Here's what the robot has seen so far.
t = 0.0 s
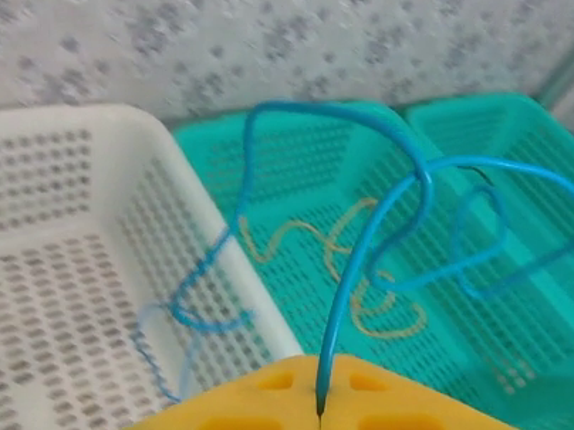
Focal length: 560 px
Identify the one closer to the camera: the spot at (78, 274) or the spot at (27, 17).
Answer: spot at (27, 17)
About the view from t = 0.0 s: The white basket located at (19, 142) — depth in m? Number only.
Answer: 0.39
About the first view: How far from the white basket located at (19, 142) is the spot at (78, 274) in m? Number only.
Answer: 0.11
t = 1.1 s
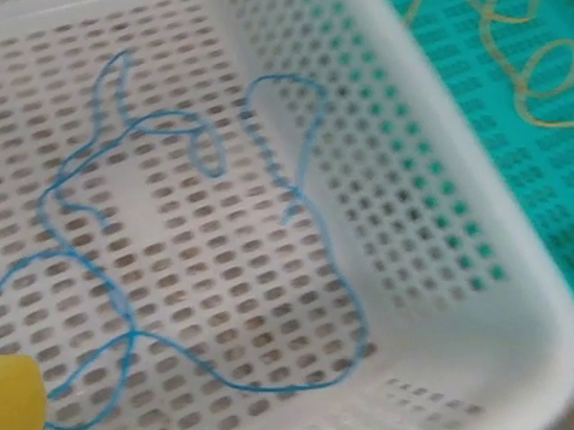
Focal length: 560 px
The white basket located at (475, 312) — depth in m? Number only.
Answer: 0.25
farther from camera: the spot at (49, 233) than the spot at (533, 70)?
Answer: No.
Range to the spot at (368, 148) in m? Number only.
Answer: 0.28
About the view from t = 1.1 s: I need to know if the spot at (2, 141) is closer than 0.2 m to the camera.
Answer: No.
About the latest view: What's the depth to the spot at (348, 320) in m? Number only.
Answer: 0.30
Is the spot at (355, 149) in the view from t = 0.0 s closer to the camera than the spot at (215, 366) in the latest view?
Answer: No.
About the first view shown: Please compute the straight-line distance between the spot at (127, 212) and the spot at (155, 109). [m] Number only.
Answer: 0.09
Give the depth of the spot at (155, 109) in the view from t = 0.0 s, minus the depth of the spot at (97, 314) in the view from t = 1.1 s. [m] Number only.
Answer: 0.20
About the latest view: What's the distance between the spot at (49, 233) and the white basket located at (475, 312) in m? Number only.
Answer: 0.21
